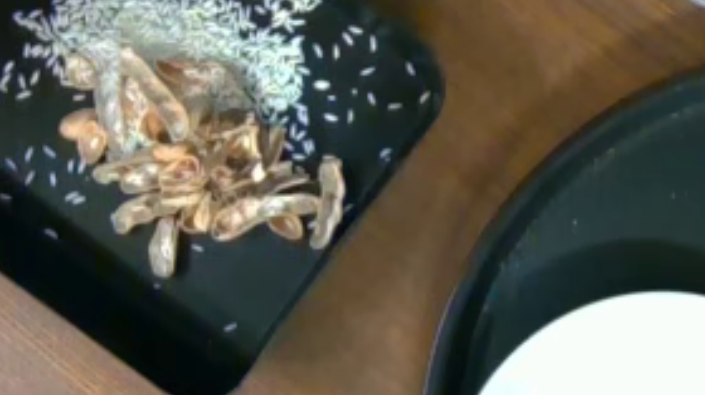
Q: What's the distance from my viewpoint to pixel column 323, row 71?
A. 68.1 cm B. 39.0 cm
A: B
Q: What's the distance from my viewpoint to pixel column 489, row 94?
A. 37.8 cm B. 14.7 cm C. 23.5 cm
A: A
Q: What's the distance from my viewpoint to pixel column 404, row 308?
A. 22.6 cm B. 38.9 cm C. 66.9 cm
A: B
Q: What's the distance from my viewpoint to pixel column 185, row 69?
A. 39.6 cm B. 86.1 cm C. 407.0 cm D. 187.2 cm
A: A
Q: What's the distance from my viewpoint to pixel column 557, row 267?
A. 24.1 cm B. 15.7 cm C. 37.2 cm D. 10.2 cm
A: C
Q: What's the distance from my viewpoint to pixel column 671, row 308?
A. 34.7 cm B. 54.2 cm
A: A
